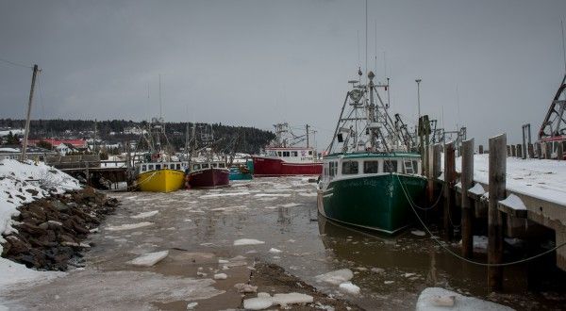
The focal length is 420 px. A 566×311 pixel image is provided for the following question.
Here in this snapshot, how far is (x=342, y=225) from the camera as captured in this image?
14250 mm

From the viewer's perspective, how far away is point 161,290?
706 centimetres

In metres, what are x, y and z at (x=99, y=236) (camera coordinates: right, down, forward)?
(-5.90, 2.59, 13.48)

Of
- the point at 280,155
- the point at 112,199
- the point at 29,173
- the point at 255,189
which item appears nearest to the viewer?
the point at 29,173

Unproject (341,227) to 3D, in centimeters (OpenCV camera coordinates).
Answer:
(197, 245, 1426)

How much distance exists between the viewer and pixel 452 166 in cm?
1261

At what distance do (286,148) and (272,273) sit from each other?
1605 inches

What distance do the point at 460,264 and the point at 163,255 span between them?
22.5 feet

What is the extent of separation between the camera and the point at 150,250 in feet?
36.4

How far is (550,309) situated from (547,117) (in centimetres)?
2480

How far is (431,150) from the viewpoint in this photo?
16578 mm

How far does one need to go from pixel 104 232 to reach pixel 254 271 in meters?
7.89

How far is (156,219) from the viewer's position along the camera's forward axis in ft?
55.9

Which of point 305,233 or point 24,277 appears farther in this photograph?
point 305,233

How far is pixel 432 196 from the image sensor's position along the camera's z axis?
14453 mm

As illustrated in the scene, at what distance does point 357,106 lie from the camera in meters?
16.2

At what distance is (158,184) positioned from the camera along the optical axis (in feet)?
98.8

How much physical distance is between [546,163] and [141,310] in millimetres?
15649

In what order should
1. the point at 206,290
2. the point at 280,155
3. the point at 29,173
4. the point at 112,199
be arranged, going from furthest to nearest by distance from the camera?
the point at 280,155, the point at 112,199, the point at 29,173, the point at 206,290

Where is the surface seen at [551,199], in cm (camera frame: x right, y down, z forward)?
(372, 61, 582)

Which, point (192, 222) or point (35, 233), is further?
point (192, 222)

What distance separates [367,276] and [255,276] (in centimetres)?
238

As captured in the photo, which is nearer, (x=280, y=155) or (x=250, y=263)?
(x=250, y=263)
